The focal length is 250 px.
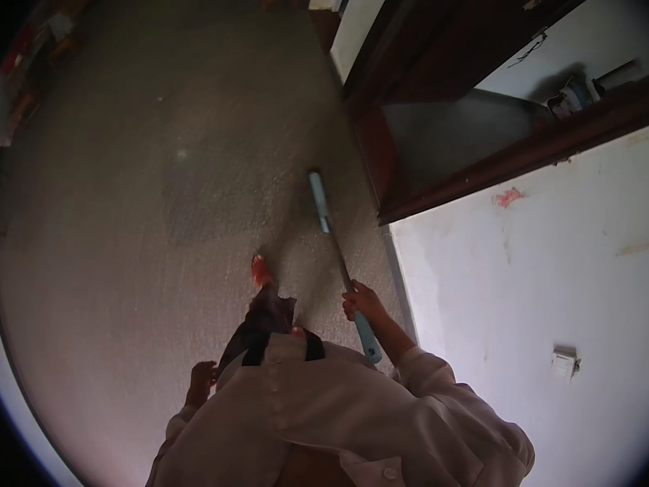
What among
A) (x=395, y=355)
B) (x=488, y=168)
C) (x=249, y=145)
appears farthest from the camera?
(x=249, y=145)

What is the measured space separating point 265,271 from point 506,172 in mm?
1146

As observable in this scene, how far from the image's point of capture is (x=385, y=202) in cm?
137.0

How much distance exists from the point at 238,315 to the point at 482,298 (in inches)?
45.20

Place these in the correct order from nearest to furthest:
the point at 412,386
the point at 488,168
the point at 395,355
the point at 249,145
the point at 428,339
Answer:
the point at 412,386
the point at 395,355
the point at 488,168
the point at 428,339
the point at 249,145

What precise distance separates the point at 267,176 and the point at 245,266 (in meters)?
0.503

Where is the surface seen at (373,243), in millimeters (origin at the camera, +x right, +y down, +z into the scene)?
(275, -1, 1399)

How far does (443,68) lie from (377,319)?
1.568 metres

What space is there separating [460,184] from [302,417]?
80.0 centimetres

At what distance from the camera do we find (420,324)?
4.116 feet

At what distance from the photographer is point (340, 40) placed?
1.218 meters

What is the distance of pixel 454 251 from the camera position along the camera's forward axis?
2.834ft

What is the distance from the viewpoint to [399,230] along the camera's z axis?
1257 mm

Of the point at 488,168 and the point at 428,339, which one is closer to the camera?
the point at 488,168

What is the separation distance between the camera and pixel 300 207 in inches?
52.65

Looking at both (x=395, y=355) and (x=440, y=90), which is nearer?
(x=395, y=355)

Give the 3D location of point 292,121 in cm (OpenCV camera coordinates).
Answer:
(-21.6, -75.9, 143.3)

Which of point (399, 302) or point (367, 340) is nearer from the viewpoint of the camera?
point (367, 340)

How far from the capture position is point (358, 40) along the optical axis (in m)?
1.005

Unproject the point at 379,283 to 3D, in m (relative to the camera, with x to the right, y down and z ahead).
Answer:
(0.312, 0.233, 1.396)

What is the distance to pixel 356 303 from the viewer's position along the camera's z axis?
0.528 metres

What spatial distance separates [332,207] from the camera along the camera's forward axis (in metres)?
1.378

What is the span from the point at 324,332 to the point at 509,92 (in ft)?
7.945
